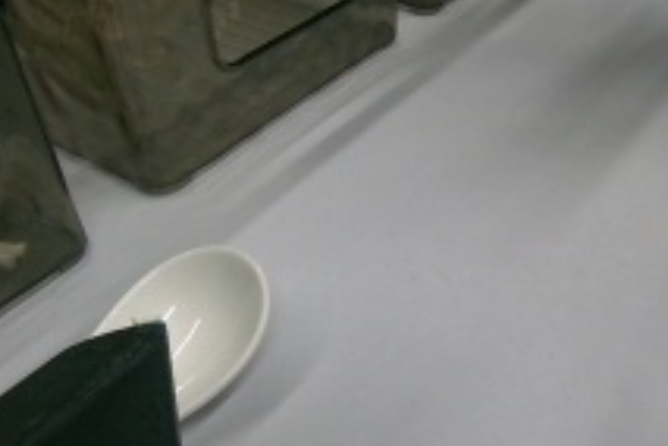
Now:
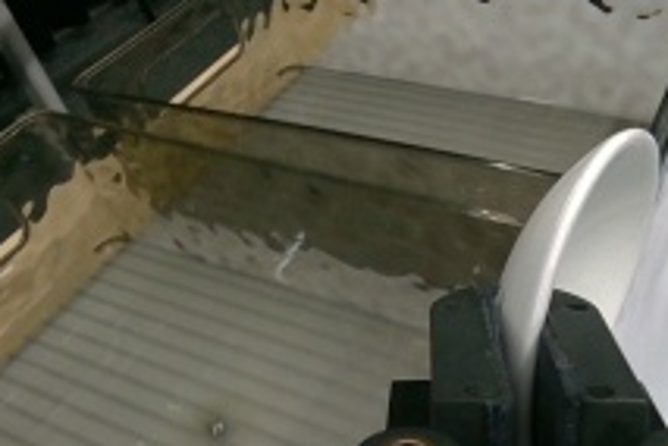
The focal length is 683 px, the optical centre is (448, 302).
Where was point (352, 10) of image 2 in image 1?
out of view
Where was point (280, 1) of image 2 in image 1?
out of view
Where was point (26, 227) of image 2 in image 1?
out of view
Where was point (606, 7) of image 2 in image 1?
out of view
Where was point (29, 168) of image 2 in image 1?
out of view
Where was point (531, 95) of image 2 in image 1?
out of view
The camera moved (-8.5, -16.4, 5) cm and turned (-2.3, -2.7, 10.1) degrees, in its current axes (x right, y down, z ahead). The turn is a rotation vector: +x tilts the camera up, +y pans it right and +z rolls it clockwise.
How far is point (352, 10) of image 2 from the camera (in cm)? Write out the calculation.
In image 1: out of view, so can't triangulate
Depth ≈ 40.4 cm
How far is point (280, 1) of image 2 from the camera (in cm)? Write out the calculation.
In image 1: out of view, so can't triangulate
Depth ≈ 41.9 cm
